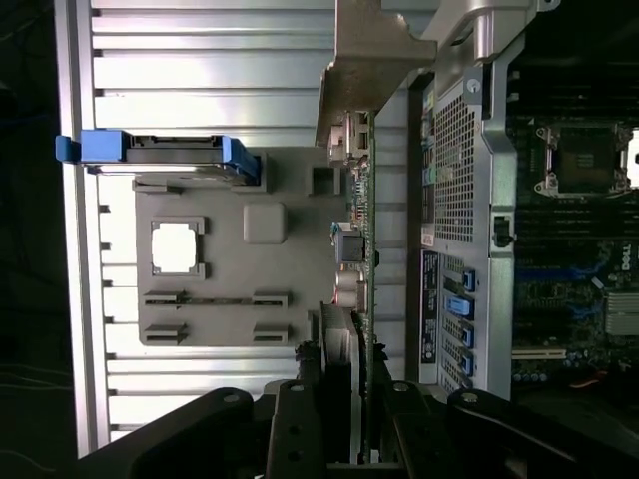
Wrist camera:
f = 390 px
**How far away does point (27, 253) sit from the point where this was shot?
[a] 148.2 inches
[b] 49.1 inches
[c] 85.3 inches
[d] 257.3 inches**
[b] 49.1 inches

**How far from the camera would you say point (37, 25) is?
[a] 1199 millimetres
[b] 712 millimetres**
[a] 1199 millimetres

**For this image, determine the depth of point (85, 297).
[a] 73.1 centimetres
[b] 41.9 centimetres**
[b] 41.9 centimetres

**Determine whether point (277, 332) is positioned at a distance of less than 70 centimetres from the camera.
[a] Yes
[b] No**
[a] Yes

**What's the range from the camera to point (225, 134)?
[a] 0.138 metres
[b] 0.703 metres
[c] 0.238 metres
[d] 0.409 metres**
[d] 0.409 metres

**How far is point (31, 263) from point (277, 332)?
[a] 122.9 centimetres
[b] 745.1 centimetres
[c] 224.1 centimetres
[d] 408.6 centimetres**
[a] 122.9 centimetres

